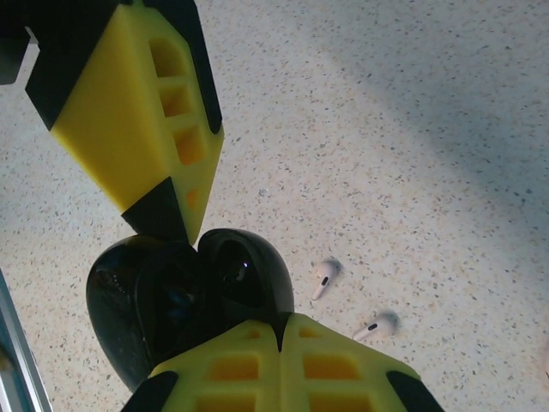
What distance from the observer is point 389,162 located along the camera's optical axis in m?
0.30

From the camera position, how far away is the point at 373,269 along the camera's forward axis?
27.6 cm

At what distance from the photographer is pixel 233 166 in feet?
1.09

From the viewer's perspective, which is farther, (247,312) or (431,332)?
(431,332)

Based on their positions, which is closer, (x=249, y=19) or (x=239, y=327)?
(x=239, y=327)

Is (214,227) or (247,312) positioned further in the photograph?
(214,227)

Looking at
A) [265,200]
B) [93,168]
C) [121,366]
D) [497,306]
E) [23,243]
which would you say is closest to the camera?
[121,366]

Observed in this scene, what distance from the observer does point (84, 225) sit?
0.36m

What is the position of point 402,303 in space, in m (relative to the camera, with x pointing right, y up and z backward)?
(0.100, -0.074, -0.264)

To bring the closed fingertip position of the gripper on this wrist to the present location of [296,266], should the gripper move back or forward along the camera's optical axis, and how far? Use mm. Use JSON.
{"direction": "forward", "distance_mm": 199}

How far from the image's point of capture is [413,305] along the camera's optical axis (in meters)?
0.26

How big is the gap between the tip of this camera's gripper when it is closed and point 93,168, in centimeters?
7.5

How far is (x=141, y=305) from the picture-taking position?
7.1cm

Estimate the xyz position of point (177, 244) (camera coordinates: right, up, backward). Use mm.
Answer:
(-24, -9, -84)

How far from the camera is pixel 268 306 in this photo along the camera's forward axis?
0.267ft

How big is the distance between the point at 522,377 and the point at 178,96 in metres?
0.29

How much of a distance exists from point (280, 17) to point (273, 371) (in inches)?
15.32

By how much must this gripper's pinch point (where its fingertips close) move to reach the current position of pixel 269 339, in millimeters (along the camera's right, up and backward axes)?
(-3, 5, 17)

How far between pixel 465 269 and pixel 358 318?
9.2 centimetres

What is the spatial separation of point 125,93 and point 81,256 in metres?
0.32

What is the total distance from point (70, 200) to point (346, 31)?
0.35 m

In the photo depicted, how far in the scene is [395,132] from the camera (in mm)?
302

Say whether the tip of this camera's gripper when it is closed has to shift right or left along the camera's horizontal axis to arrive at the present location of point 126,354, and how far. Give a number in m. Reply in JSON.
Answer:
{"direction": "left", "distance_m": 0.036}

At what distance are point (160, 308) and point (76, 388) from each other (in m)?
0.32

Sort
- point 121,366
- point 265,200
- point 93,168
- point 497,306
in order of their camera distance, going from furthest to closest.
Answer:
point 265,200 > point 497,306 > point 93,168 > point 121,366

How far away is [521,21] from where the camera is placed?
30.1 cm

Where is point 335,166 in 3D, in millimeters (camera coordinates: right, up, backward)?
(55, 39, -307)
